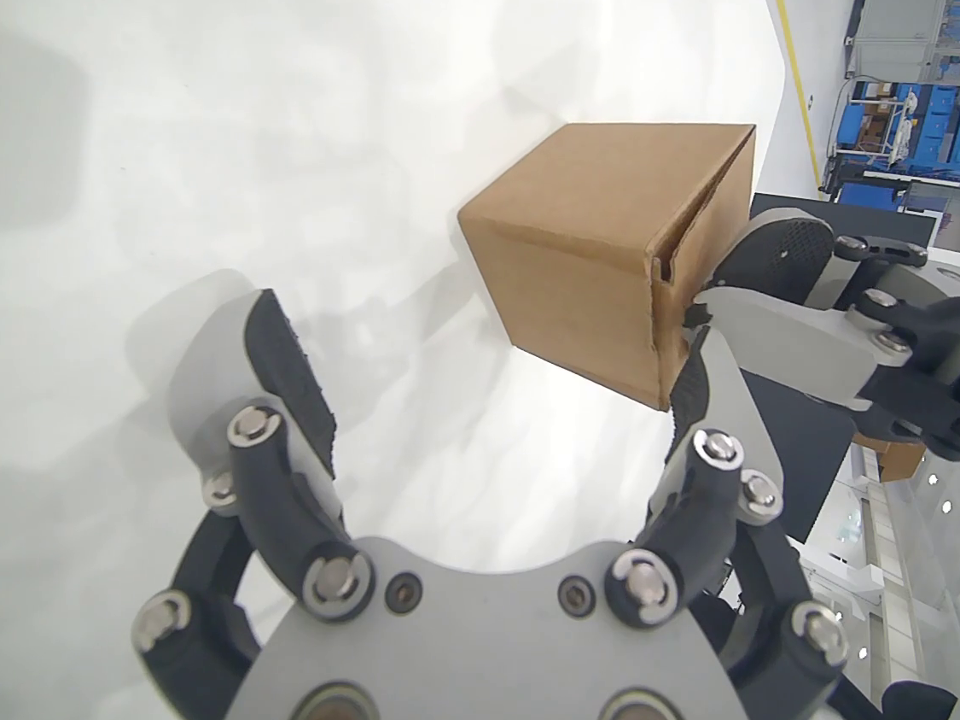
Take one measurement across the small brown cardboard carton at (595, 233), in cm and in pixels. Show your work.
Physical span ~ 10.2 cm
Edges: (542, 359), (643, 124)
Span in the image = sqrt((643 - 542)**2 + (359 - 124)**2) = 256 px
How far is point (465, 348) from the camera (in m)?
0.185
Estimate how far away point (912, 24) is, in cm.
372.8
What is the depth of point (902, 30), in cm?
380.2
